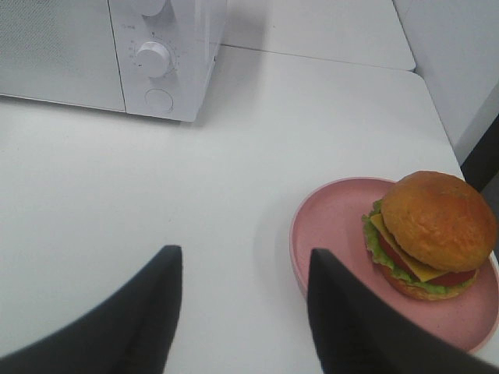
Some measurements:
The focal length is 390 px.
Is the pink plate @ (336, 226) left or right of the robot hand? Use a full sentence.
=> Measured against the claw, the pink plate @ (336, 226) lies right.
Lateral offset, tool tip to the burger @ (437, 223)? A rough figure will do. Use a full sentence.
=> The lateral offset of the burger @ (437, 223) from the gripper fingertips is 16 cm right.
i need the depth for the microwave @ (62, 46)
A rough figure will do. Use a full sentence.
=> The microwave @ (62, 46) sits 45 cm from the camera.
